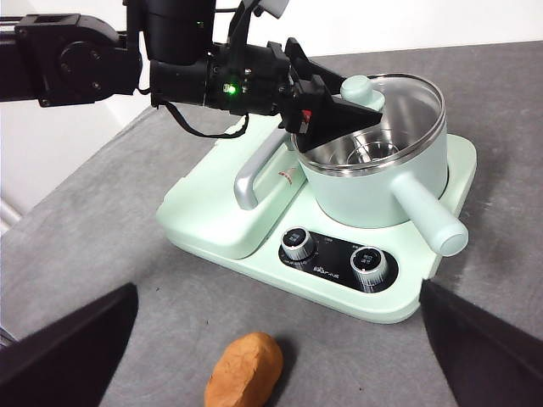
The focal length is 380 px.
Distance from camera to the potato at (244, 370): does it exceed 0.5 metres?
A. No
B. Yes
A
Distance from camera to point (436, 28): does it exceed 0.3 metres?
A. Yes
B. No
A
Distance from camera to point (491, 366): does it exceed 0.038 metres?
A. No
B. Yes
B
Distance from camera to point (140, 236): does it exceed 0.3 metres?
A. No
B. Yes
B
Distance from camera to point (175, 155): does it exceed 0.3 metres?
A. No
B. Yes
B
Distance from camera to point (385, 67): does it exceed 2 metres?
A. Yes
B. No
B
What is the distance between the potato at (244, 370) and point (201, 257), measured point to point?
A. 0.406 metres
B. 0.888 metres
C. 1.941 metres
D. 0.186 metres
D
